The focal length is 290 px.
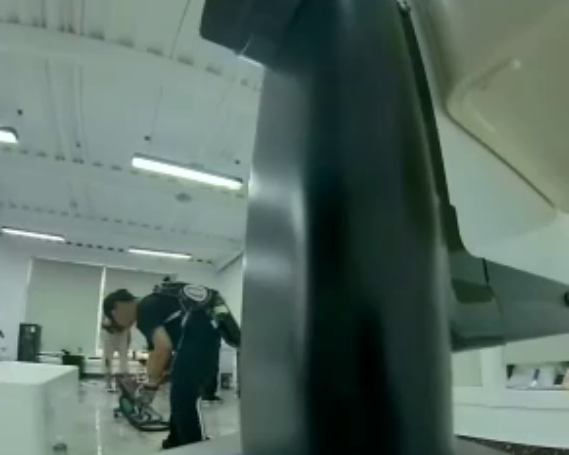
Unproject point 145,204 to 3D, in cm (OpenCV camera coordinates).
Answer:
(-206.3, -38.4, 437.8)

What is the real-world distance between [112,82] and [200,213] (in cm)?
254.3

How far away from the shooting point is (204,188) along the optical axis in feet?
13.024

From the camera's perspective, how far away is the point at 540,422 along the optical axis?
101.3 centimetres

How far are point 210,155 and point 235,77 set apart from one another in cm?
111.8

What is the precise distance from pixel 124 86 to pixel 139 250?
393.4 cm

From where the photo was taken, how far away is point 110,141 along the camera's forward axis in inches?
120.08

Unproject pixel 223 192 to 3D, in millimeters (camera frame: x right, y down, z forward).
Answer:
(-818, -479, 4065)

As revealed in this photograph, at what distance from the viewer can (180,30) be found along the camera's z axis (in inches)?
77.39

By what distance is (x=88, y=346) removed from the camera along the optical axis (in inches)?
216.98

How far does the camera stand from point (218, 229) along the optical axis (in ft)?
17.133

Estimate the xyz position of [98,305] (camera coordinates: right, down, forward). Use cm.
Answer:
(-403.4, 150.6, 586.1)

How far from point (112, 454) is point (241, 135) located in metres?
3.002

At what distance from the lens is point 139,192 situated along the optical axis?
4066 millimetres

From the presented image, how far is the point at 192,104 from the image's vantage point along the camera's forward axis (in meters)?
2.628

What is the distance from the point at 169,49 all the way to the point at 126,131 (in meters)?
1.144

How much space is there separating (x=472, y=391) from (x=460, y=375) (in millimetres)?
176

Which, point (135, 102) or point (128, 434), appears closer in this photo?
point (128, 434)

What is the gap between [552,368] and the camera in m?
1.145
